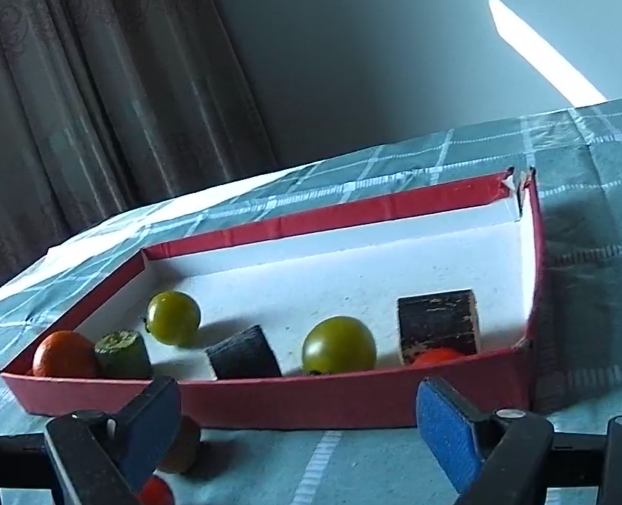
| farther item, the spot at pixel (216, 13) vs the spot at pixel (143, 115) | spot at pixel (216, 13) |
| depth reading for the spot at pixel (184, 133) (mm) | 1285 |
| depth order the spot at pixel (408, 451) vs the spot at pixel (240, 28) - farther | spot at pixel (240, 28) |
| deeper of the spot at pixel (570, 0) and the spot at pixel (620, 278) | spot at pixel (570, 0) |
| the spot at pixel (620, 278) to the spot at pixel (216, 13) straight line (mm) | 1314 |
